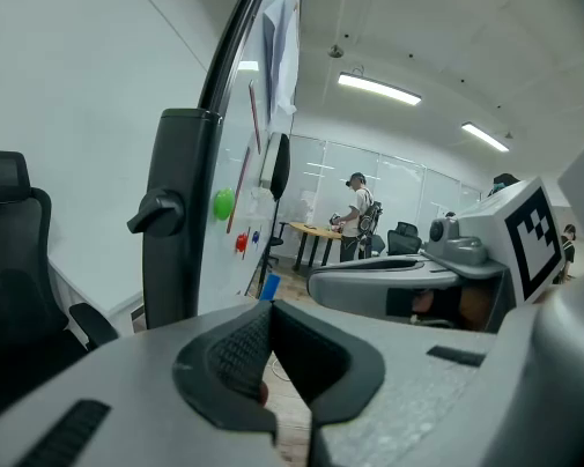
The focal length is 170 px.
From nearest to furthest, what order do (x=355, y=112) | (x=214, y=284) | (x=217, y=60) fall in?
(x=217, y=60), (x=214, y=284), (x=355, y=112)

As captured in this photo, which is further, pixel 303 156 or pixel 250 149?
pixel 303 156

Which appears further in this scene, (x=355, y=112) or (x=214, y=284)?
(x=355, y=112)

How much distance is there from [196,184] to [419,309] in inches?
5.85

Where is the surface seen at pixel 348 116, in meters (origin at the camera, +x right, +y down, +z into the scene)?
(1.178, -2.273, 2.965)

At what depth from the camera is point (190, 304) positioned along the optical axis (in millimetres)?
95

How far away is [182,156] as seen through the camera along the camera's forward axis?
0.072 metres

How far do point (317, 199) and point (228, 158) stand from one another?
3.224m

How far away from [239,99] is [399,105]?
4381mm

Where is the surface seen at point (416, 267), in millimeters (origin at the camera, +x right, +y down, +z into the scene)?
(92, 26, 118)

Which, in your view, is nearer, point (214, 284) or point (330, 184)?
point (214, 284)

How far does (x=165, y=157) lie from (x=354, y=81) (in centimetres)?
286.6

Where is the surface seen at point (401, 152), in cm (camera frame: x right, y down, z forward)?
(228.0, -159.2, 308.9)

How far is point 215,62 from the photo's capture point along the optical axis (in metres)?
0.078

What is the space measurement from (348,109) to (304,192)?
192.1 centimetres

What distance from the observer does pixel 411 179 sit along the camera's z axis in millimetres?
3187

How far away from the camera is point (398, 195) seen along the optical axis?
10.647ft

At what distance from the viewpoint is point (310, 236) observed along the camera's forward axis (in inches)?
121.70

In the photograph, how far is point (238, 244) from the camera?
241 millimetres

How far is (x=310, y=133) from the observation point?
3.059m

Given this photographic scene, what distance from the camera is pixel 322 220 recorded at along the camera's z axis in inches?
130.71

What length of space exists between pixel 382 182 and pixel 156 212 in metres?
3.776

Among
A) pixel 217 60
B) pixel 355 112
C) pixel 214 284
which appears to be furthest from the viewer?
pixel 355 112
